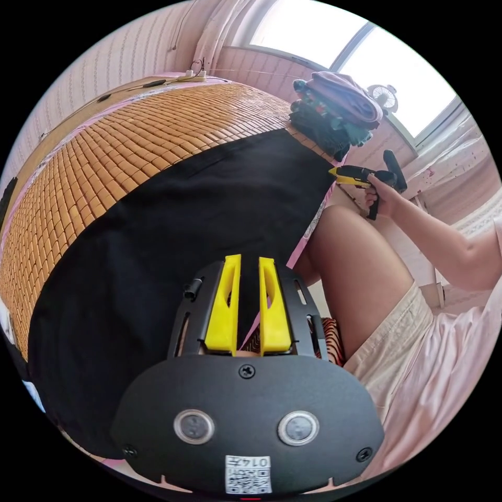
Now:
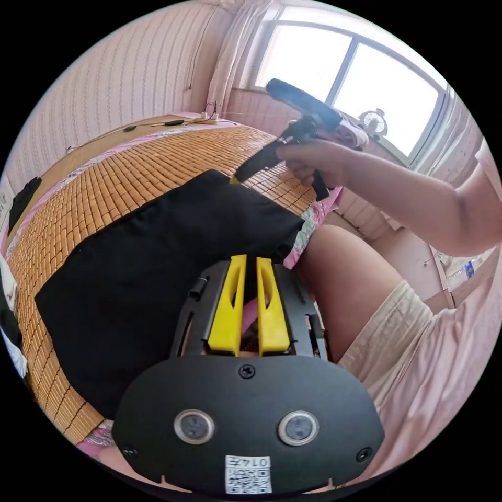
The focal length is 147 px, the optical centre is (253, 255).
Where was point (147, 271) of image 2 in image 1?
[126, 284]
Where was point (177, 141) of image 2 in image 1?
[156, 102]
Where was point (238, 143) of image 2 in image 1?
[229, 101]
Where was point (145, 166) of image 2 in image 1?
[116, 136]
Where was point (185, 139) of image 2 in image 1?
[166, 99]
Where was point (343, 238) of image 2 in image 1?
[359, 226]
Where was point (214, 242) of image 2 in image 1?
[209, 234]
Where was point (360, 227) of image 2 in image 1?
[356, 198]
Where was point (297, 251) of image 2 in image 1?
[305, 237]
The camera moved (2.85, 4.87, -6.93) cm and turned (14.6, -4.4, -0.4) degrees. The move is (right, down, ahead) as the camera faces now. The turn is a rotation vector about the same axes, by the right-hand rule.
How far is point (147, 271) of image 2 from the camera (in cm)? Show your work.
Same point in image 1: (126, 284)
Lens distortion: too large to triangulate
Depth by eye: about 22.1 cm
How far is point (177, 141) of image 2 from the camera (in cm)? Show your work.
Same point in image 1: (156, 102)
Lens distortion: too large to triangulate
Depth by eye: about 56.2 cm
